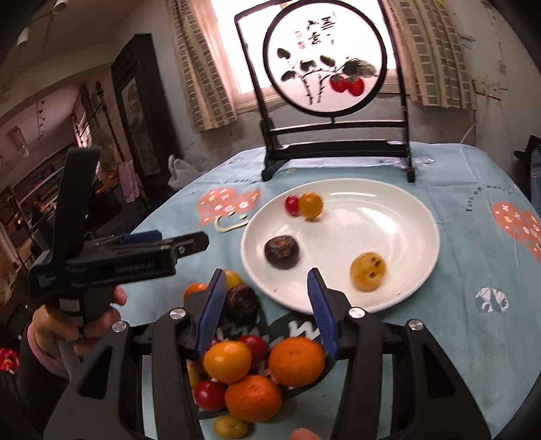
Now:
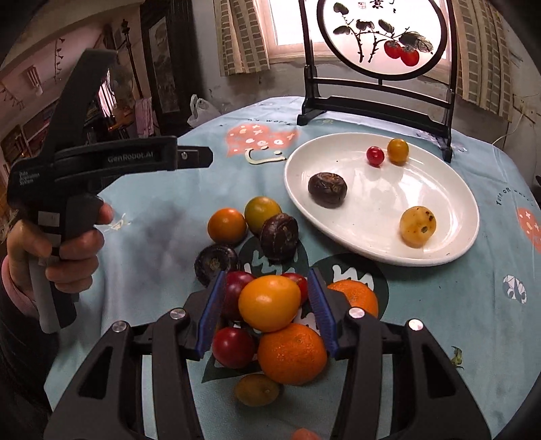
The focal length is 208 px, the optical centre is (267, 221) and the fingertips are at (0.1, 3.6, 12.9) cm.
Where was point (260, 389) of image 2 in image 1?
[230, 426]
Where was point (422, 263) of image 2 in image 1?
[373, 310]
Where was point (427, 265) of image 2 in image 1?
[379, 310]
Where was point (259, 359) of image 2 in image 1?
[227, 404]
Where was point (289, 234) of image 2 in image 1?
[246, 302]
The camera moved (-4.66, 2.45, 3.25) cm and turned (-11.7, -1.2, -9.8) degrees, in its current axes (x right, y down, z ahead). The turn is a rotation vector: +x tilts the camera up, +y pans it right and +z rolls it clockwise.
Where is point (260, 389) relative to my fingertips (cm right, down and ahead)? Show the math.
Same point in image 1: (230, 426)
Lens distortion: too large to triangulate
Depth ~ 9.7 cm
Right of the camera ~ -0.5 cm
Down from the camera ~ 10.4 cm
From the fingertips = (right, down, depth) - fingertips = (-0.5, 10.4, 9.7) - (0.1, 3.6, 12.9) = (-0.6, 6.8, -3.2) cm
Between the fingers? no
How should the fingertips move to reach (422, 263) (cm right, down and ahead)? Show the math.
Same point in image 1: (373, 310)
Lens distortion: too large to triangulate
Depth ~ 12.4 cm
Right of the camera ~ 11.8 cm
Down from the camera ~ 3.2 cm
From the fingertips = (right, down, depth) - fingertips = (11.8, 3.2, 12.4) - (0.1, 3.6, 12.9) = (11.7, -0.4, -0.5) cm
Between the fingers? no
